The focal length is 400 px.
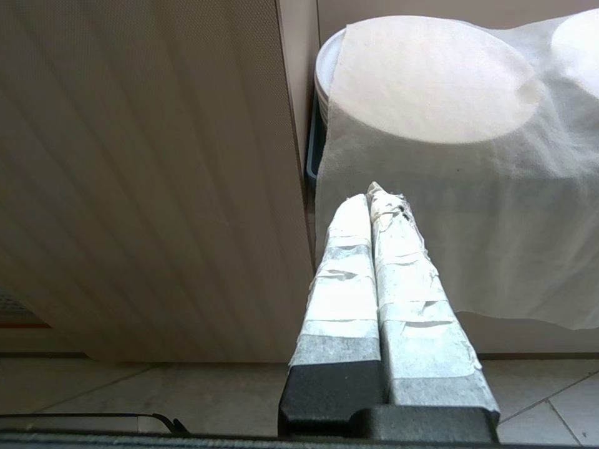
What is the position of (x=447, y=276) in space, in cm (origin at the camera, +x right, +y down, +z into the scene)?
(17.4, 6.2, 45.9)

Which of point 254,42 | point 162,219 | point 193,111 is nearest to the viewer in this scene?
point 254,42

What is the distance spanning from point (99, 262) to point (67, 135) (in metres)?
0.189

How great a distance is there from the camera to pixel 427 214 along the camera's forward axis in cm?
38.7

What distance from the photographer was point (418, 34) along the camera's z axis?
465 millimetres

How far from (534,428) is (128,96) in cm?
71.9

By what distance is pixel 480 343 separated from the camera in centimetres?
61.9

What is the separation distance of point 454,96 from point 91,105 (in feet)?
1.043

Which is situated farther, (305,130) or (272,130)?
(305,130)

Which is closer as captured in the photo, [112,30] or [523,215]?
[112,30]

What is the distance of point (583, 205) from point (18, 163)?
1.709 feet

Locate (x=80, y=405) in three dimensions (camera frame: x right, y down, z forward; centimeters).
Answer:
(-38.2, 31.8, 73.3)

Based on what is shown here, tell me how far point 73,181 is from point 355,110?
0.873 ft

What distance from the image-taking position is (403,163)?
1.170 ft

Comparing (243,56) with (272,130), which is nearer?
(243,56)

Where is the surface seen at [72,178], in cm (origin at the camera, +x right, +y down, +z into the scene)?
(-20.4, -4.1, 38.0)

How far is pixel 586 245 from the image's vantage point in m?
0.401

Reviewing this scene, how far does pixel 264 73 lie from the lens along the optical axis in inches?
11.02

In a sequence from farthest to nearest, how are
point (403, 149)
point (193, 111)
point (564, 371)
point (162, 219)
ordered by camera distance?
point (564, 371) → point (162, 219) → point (403, 149) → point (193, 111)

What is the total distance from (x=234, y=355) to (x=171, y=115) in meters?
0.460

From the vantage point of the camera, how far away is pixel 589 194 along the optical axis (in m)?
0.356

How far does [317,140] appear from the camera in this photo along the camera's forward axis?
0.402 metres

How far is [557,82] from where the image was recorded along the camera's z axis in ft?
1.274
